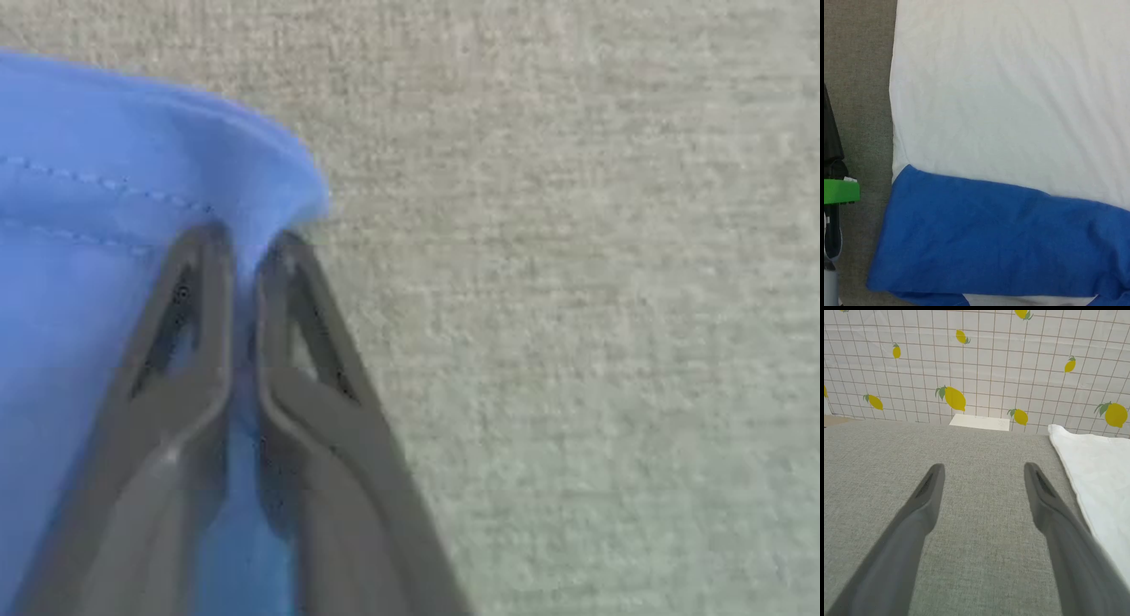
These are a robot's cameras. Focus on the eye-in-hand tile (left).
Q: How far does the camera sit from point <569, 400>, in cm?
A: 10.8 centimeters.
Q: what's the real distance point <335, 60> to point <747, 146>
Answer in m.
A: 0.048 meters.
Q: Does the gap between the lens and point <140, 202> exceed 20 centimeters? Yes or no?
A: No.
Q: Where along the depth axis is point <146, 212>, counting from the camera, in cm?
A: 9.4 centimeters.
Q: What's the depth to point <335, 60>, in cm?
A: 10.6 centimeters.
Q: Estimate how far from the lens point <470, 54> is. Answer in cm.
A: 11.1 centimeters.
